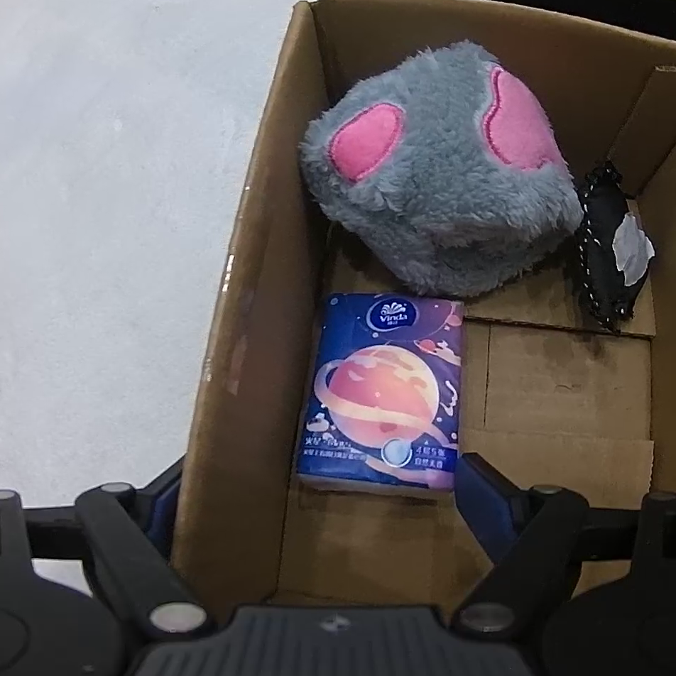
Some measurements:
**Give three numbers, x, y, z, in inches: the position of the blue tissue pack relative to the camera, with axes x right, y down, z forward.**
(0.7, 0.8, 6.6)

